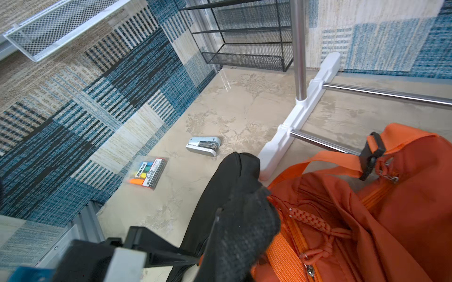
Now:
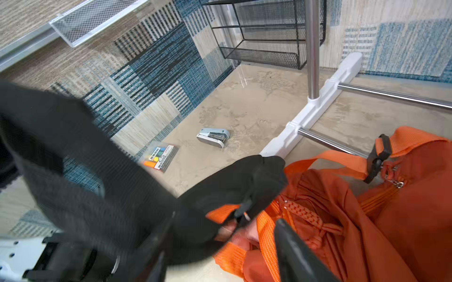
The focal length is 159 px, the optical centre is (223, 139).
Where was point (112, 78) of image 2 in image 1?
[86, 92]
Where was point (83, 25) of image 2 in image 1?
[46, 36]
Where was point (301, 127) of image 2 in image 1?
[292, 129]
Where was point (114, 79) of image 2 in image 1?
[88, 93]
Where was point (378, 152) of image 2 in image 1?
[372, 150]
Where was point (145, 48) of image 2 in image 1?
[121, 58]
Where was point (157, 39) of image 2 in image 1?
[133, 47]
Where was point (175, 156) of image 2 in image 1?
[164, 170]
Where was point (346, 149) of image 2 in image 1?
[338, 147]
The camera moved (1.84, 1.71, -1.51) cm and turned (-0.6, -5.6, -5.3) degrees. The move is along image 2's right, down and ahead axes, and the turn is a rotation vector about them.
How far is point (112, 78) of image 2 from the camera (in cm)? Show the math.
Match in image 1: (86, 92)
Lens distortion: small
Corrected for the turn = (86, 92) rotated by (0.6, 5.6, 5.3) degrees = (115, 83)
Parallax in y = 83 − 78 = 5 px, too small to triangulate
Estimated depth ≈ 51.8 cm
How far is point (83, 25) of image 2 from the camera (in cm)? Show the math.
Match in image 1: (46, 36)
Lens distortion: small, but non-square pixels can throw off triangulation
Estimated depth ≈ 41.1 cm
